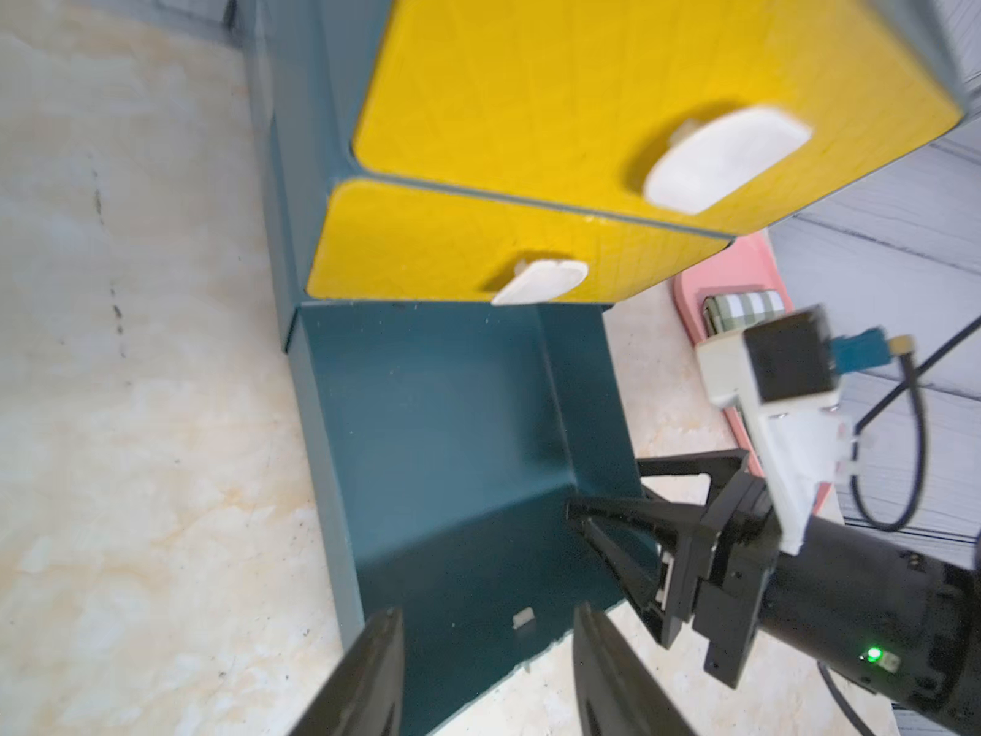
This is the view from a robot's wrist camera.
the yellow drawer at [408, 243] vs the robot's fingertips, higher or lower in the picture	Higher
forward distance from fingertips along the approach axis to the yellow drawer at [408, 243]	7.5 cm
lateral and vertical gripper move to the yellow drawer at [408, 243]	Left by 2.1 cm, up by 6.7 cm
